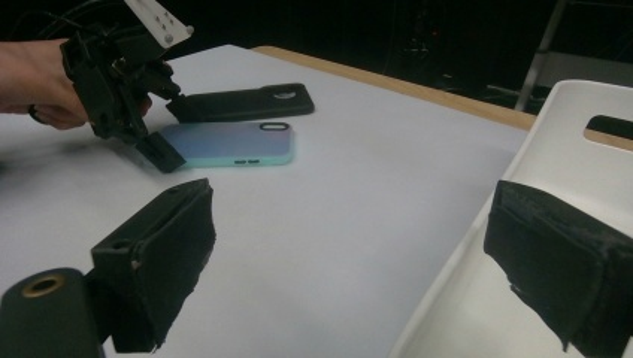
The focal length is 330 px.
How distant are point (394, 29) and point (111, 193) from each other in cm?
144.9

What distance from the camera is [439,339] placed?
0.590 feet

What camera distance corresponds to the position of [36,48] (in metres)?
0.27

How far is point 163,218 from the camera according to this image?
0.231ft

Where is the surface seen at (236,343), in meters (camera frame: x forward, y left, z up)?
(0.181, 0.044, -0.093)

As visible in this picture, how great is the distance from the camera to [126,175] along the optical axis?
1.012ft

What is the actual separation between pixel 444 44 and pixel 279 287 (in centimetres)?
208.8

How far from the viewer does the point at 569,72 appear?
1.37 meters

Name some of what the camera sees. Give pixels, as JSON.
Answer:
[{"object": "white oblong plastic tray", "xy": [551, 185]}]

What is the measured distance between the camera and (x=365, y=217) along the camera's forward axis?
260mm

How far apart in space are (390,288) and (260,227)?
0.11 meters

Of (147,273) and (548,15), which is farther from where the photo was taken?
(548,15)

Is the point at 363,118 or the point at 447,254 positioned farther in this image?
the point at 363,118

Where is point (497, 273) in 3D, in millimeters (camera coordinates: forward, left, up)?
(214, -121, -63)

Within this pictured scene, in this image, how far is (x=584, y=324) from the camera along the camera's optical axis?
0.06 metres

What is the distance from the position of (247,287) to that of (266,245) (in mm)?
36

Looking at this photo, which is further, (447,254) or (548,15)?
(548,15)

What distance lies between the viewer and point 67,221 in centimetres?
26.0
